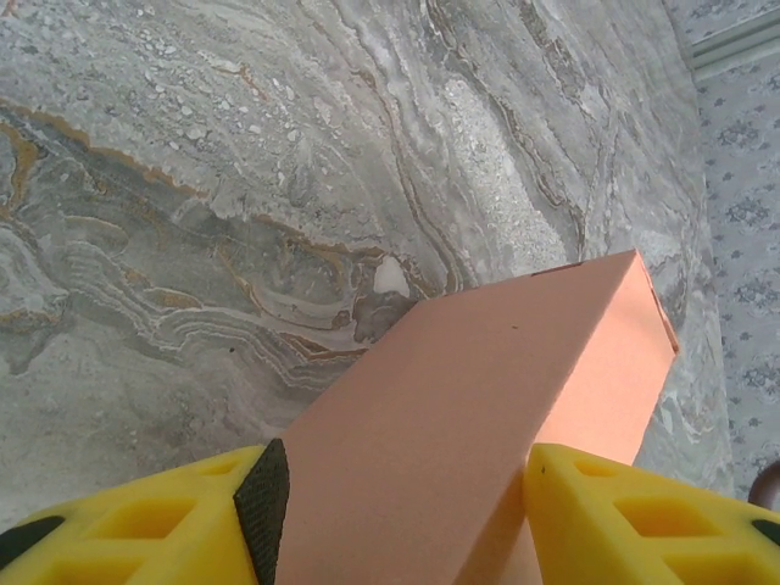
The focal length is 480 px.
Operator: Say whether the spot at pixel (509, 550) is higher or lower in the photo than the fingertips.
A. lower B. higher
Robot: A
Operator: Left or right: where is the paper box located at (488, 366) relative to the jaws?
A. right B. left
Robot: A
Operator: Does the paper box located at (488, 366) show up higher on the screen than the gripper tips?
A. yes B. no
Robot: A
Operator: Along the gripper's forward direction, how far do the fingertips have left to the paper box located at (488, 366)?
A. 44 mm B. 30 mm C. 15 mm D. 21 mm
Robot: A
